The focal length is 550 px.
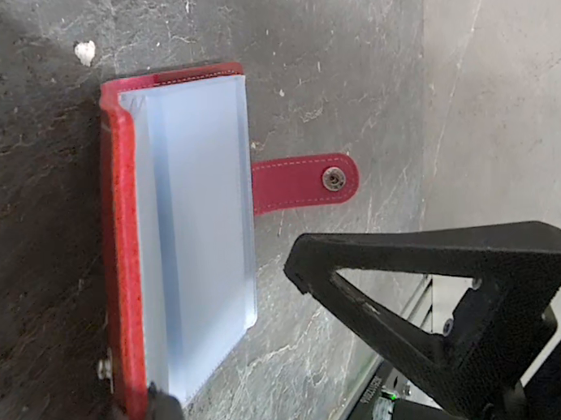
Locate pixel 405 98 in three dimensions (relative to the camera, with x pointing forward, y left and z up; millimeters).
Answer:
(570, -115, 105)

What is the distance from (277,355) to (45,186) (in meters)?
0.182

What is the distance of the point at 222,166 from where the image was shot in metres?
0.191

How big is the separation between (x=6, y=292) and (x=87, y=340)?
35 mm

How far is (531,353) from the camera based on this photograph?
201 mm

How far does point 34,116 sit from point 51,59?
0.59 inches

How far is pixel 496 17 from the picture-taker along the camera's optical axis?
0.678 metres

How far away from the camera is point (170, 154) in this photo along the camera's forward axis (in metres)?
0.158

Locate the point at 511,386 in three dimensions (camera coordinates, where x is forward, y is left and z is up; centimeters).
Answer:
(20.7, -6.9, -5.0)

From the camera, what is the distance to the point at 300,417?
325 millimetres

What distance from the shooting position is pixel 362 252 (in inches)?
7.34

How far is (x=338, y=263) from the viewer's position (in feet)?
0.623

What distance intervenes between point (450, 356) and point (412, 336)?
1.3cm

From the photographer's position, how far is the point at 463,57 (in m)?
0.695

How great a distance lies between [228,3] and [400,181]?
374 mm

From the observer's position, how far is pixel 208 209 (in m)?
0.183

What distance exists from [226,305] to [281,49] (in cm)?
12.7

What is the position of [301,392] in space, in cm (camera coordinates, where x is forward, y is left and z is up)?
(32.4, -0.7, -9.0)
